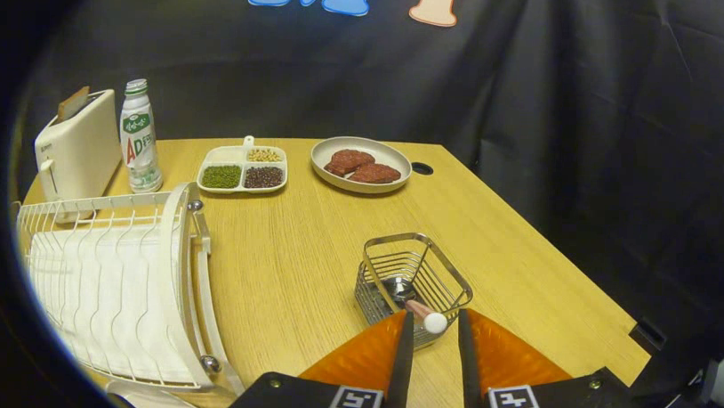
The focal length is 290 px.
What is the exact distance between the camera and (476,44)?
781 mm

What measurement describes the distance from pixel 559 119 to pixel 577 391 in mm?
1025

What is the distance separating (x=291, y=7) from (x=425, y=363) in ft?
2.741

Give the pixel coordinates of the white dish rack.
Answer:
(118, 296)

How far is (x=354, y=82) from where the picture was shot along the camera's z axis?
757mm

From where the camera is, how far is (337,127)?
0.831 m

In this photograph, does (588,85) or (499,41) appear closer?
(588,85)

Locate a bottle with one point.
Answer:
[140,137]

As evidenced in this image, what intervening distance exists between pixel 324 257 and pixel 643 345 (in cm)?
52.4

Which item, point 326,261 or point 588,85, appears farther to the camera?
point 588,85

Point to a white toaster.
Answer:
(76, 151)

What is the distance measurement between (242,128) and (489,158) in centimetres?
85.6

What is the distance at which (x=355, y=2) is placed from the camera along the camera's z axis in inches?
23.37

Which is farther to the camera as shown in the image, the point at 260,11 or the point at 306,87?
the point at 306,87

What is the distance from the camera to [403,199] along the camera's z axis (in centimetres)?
55.6

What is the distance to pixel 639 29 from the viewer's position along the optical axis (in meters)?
0.391

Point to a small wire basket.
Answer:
(414,280)

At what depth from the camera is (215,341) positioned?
0.236 meters

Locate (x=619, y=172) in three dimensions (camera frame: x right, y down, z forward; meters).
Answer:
(0.748, -0.110, 0.609)

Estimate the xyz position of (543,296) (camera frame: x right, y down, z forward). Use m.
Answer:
(0.262, 0.165, 0.356)

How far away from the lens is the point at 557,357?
0.839 ft
